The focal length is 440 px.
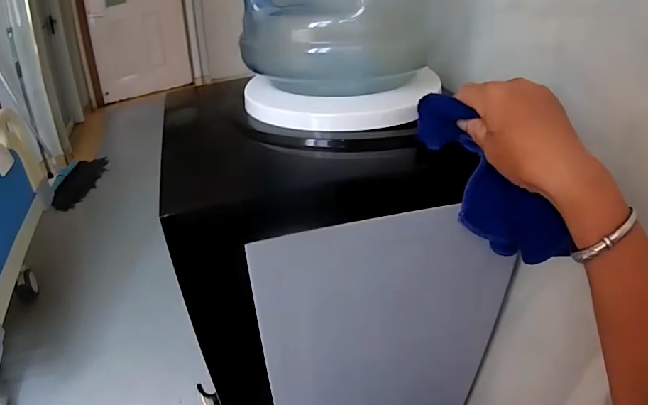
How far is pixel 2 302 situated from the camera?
95.8 cm

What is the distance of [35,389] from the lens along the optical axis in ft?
3.93

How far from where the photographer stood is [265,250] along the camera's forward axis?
299 millimetres

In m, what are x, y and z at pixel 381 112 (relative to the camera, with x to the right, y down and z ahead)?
(0.048, -0.078, 0.367)

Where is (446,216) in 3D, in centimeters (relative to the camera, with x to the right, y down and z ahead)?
(9.7, 0.9, 33.8)

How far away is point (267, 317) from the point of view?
1.083 ft

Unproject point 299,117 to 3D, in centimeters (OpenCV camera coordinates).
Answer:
(-2.1, -7.8, 39.0)

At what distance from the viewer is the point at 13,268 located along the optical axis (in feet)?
3.50

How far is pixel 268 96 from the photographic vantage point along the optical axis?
40.7 cm

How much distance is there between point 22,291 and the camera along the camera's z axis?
5.420 ft

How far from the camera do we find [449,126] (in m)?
0.33

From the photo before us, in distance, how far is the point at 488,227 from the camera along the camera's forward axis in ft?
1.04
